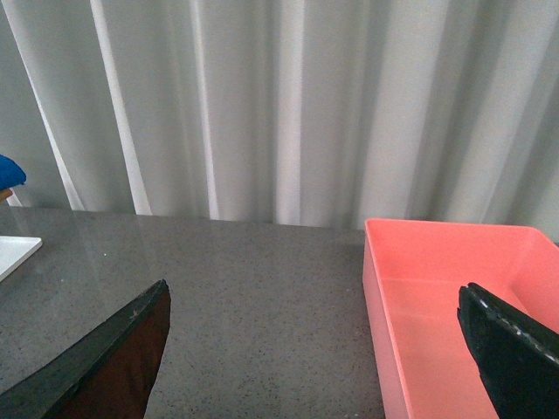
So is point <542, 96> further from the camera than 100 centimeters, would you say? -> no
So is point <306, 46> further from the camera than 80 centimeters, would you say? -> no
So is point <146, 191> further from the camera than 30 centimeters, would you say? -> yes
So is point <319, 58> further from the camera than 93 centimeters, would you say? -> no
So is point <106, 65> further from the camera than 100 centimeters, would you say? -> no
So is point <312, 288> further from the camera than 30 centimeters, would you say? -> yes
